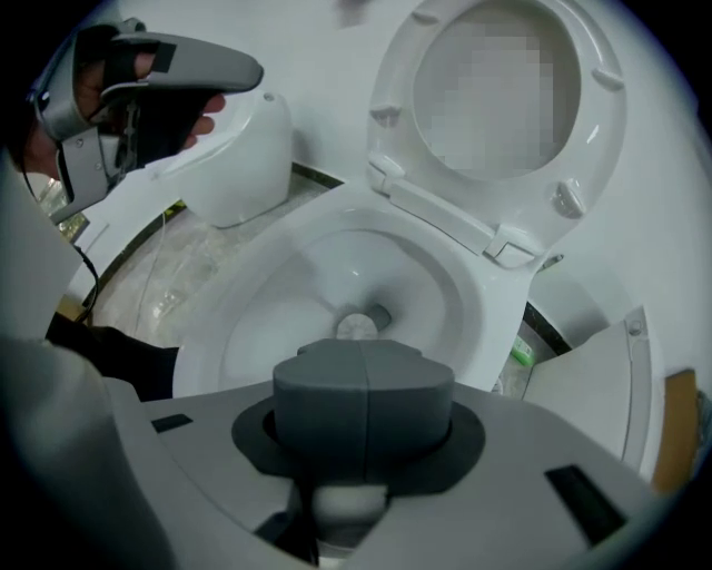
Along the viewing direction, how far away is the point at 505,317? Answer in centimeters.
approximately 17.6 centimeters
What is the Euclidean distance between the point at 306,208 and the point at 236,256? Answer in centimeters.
approximately 13.3 centimeters
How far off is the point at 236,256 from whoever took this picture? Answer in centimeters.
approximately 20.5 centimeters
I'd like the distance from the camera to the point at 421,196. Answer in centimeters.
approximately 23.0 centimeters
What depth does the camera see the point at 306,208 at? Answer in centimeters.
approximately 25.7 centimeters
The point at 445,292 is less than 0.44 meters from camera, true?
yes
